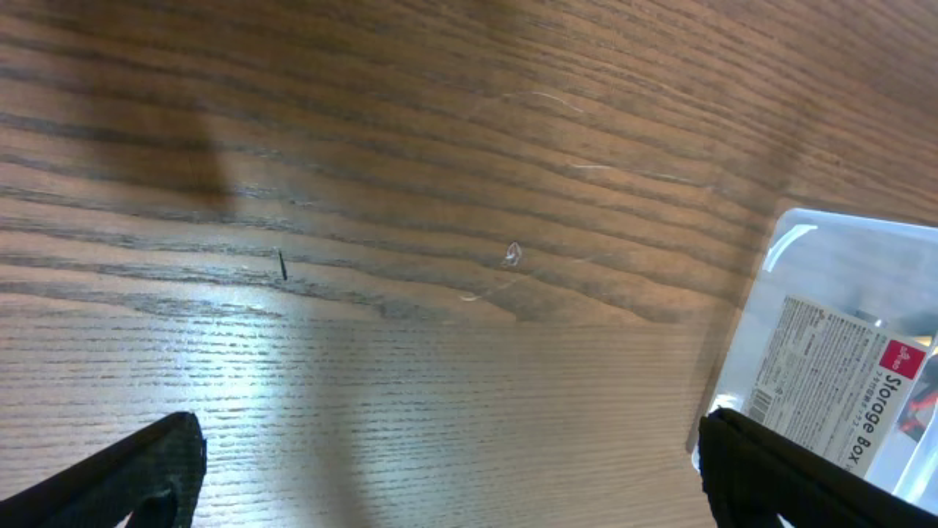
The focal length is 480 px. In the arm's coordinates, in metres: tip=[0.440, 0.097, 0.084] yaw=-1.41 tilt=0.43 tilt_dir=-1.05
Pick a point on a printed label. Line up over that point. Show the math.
Printed label: at (839, 371)
Going straight down, the gripper lands at: (370, 284)
Gap right in the picture: about 0.192 m
Gap up in the picture: about -0.045 m
Picture right, in the arm's axes = (cos(yaw), sin(yaw)) = (cos(-1.41), sin(-1.41)) = (0.160, -0.987)
Picture up, in the arm's axes = (-sin(yaw), cos(yaw)) = (0.987, 0.160)
Move = gap right * picture right + gap up * picture up = 0.192 * (0.160, -0.987) + (-0.045) * (0.987, 0.160) = (-0.014, -0.197) m
Target = tip + move = (0.440, 0.097) + (-0.014, -0.197) = (0.426, -0.100) m
Length of the move = sqrt((-0.014)^2 + (-0.197)^2) = 0.197 m
Lined up to begin with (within 0.02 m)? 0.197 >= 0.02, so no
